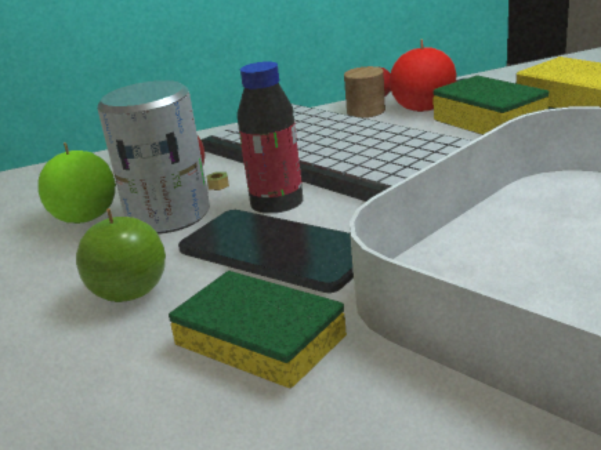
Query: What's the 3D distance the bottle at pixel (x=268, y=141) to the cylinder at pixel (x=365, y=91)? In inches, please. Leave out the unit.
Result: 9.3
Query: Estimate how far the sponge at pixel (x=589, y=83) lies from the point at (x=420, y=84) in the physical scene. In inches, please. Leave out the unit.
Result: 6.2
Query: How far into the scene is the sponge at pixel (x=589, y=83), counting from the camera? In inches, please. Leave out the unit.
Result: 27.7
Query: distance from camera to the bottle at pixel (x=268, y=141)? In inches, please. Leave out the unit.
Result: 22.9
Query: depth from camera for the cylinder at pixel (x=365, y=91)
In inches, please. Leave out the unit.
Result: 30.9
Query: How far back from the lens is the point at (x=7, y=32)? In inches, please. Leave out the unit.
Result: 40.0
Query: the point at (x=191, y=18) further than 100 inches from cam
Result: No
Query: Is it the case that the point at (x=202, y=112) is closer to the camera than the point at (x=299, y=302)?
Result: No
